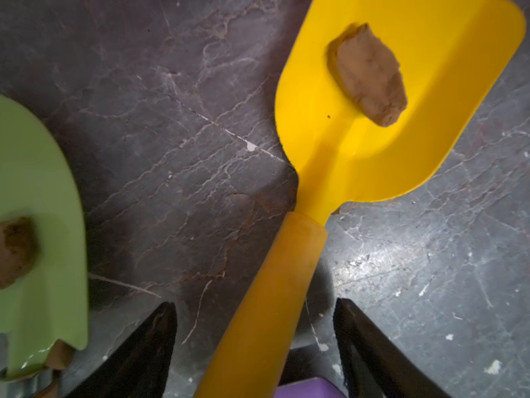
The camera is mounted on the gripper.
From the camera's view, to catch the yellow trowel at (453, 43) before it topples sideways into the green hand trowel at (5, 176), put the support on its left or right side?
left
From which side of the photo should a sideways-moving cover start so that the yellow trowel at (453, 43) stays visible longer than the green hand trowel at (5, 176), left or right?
left
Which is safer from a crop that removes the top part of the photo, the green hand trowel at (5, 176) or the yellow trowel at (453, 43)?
the green hand trowel
